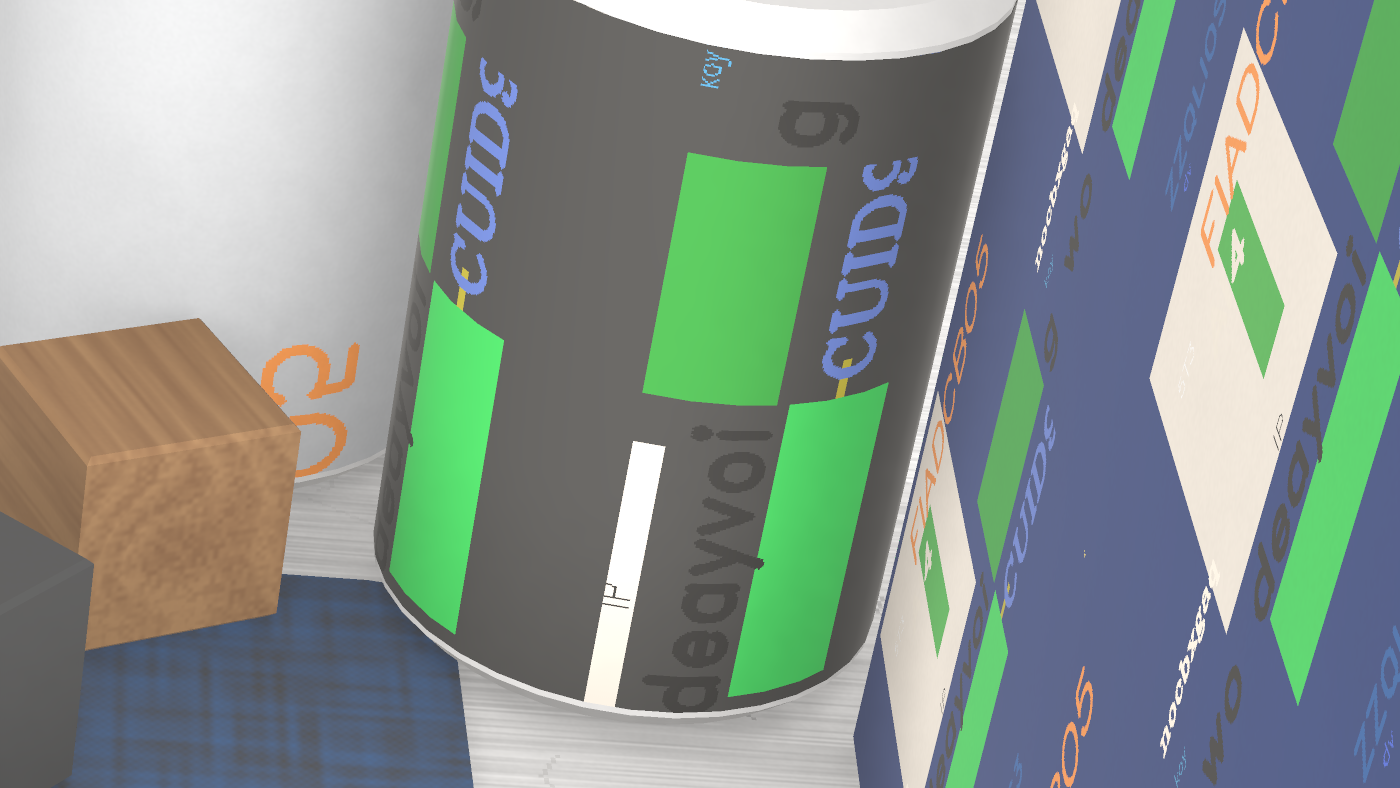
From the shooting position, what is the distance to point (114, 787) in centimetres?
47.5

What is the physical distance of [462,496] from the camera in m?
0.497

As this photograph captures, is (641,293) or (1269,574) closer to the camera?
(1269,574)

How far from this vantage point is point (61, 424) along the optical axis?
1.606 feet

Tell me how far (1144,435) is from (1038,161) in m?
0.076

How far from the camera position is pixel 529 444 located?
0.486m

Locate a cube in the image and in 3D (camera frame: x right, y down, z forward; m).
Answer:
[150, 474], at (-0.074, 0.011, 0.489)

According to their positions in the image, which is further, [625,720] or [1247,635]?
[625,720]

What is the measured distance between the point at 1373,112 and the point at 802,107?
0.516 ft

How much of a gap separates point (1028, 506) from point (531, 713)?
0.366ft

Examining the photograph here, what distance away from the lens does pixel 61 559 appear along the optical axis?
0.456 metres

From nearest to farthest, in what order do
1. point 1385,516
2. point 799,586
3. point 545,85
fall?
point 1385,516 → point 545,85 → point 799,586

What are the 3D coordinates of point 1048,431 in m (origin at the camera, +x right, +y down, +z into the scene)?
(0.040, 0.004, 0.415)

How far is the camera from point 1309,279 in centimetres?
31.9

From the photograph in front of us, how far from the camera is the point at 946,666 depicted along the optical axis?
456 mm

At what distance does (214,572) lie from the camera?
1.655 feet

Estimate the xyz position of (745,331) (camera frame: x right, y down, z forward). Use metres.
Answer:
(0.006, -0.008, 0.473)

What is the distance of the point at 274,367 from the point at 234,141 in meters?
0.038
